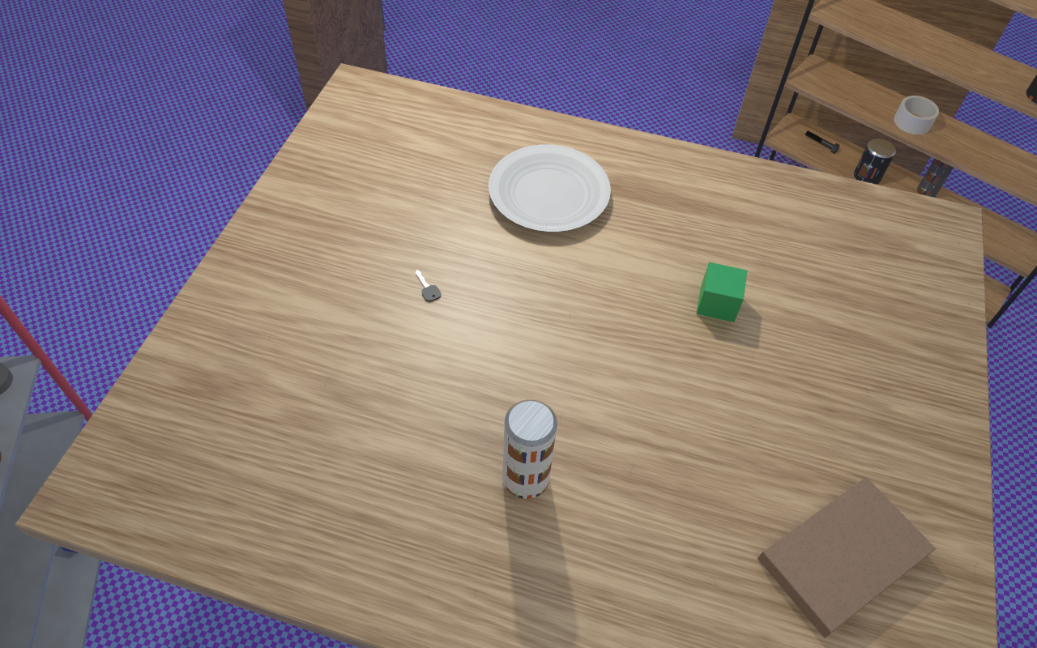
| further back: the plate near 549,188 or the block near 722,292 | the plate |
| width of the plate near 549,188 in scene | 17 centimeters |
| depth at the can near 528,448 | 82 centimeters |
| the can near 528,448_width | 5 centimeters |
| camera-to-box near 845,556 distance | 87 centimeters |
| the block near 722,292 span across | 5 centimeters |
